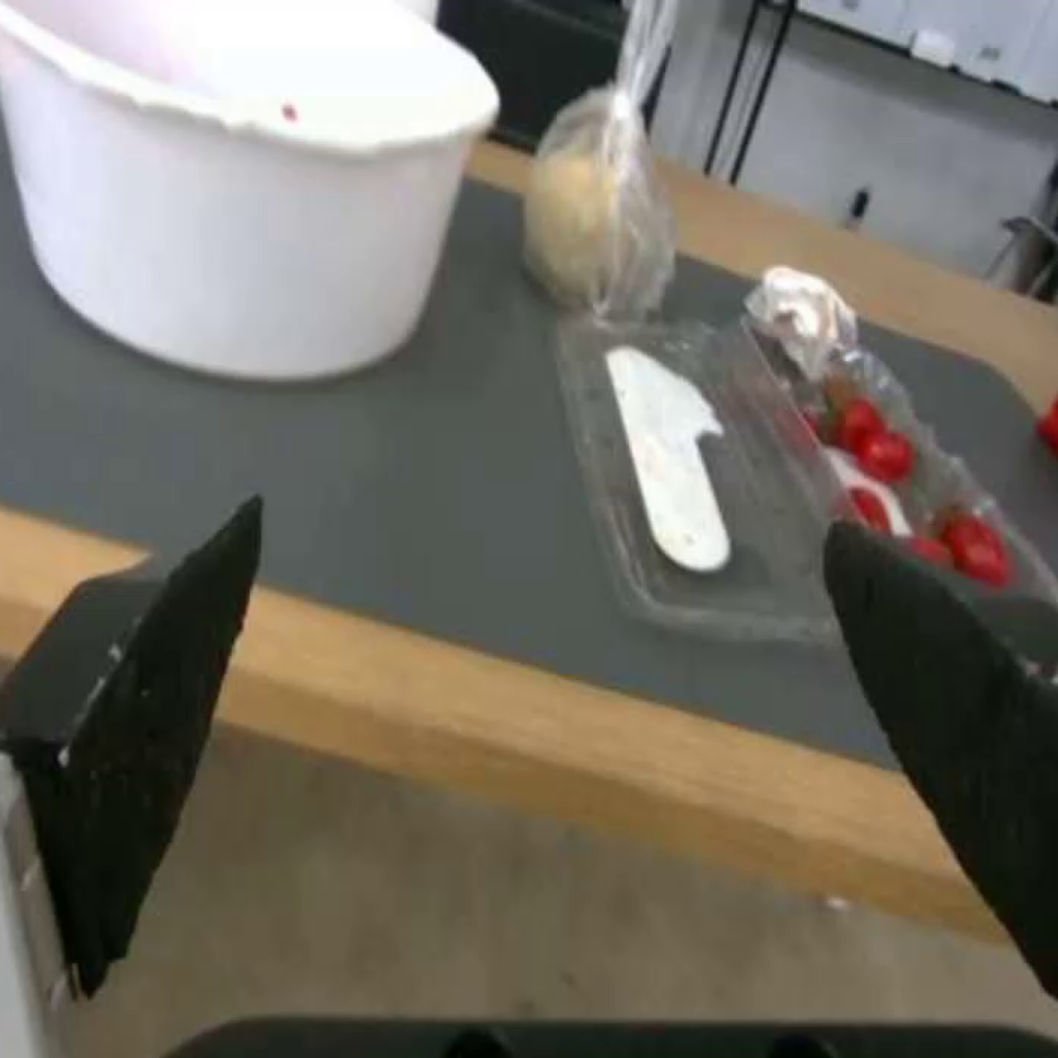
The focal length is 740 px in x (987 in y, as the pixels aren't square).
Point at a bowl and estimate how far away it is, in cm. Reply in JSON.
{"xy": [231, 212], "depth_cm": 25.7}
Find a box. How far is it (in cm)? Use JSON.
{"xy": [726, 467], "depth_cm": 36.8}
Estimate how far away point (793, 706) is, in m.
0.274
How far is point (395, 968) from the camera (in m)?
0.952
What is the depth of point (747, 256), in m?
0.639
